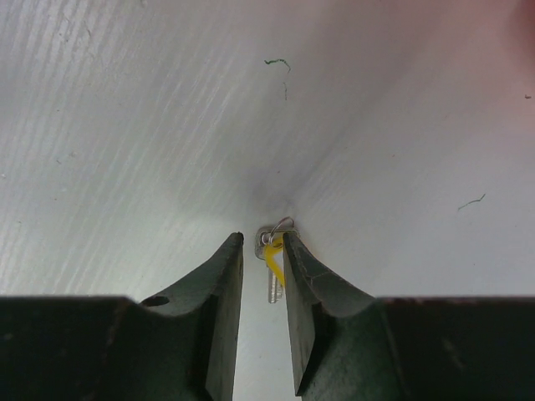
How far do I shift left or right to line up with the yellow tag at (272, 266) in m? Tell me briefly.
Probably 0.005 m to the right.
